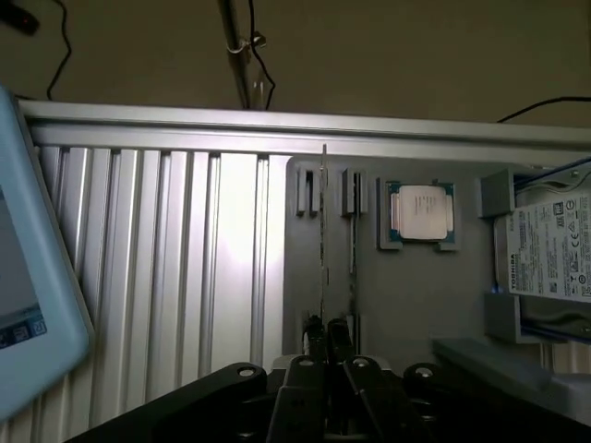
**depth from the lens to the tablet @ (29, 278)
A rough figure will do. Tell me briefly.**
The tablet @ (29, 278) sits about 0.24 m away.

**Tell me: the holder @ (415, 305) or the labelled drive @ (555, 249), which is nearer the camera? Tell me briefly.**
The labelled drive is nearer the lens.

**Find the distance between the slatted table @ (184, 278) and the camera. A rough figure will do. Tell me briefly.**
It's roughly 0.28 m from the lens.

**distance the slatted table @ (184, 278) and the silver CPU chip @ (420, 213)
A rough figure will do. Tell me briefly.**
About 0.19 m, straight-line.

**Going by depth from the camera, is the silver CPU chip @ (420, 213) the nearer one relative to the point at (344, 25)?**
Yes.

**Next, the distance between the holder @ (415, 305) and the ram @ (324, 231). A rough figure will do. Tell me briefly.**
I'd say 0.09 m.

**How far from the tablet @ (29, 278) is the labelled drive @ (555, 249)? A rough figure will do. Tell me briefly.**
Estimated: 0.34 m.

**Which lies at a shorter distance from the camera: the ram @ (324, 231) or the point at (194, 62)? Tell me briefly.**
I'd say the ram @ (324, 231).

